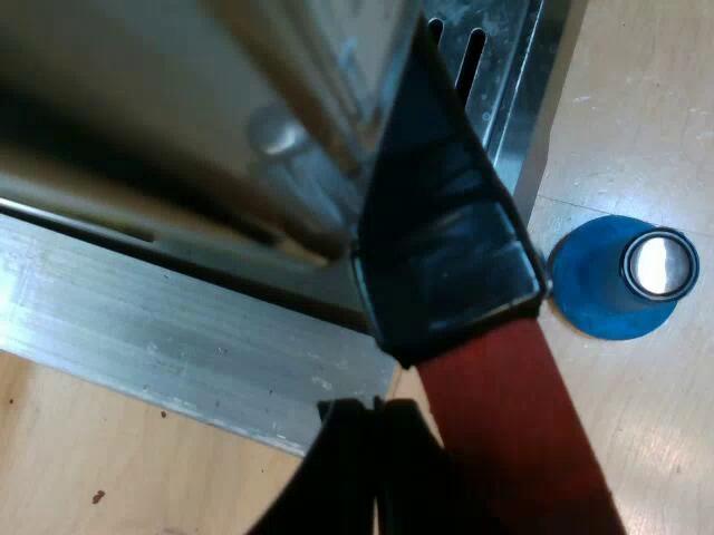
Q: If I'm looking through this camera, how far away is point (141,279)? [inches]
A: 9.6
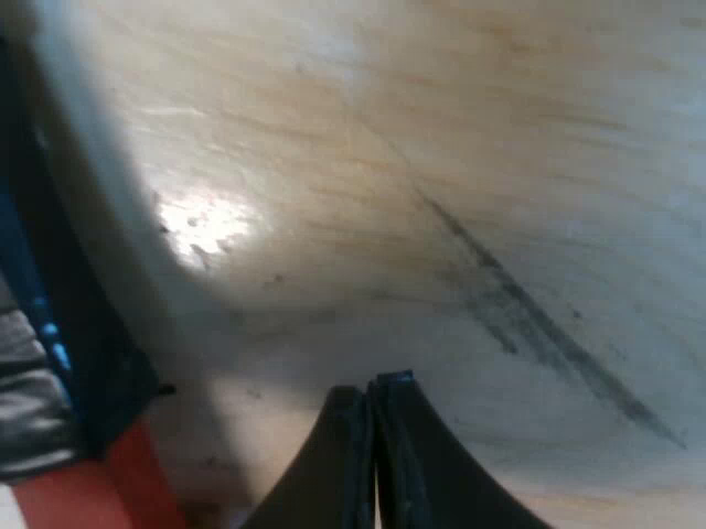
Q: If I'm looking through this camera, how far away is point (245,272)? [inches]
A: 4.8
